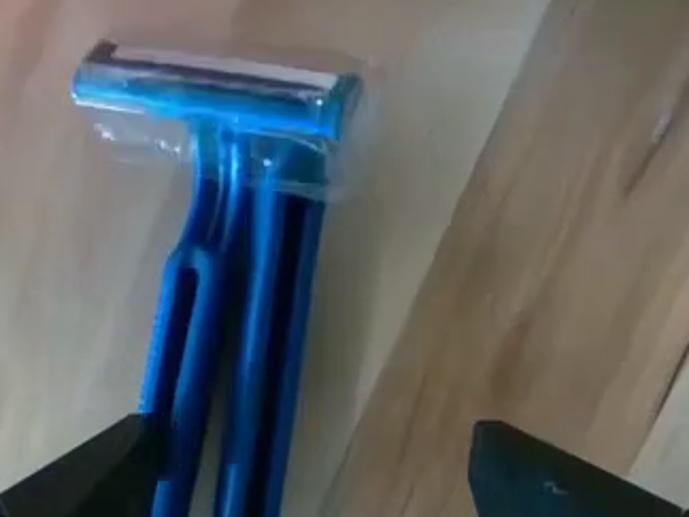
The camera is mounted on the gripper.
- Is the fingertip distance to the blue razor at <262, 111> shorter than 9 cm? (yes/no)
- yes
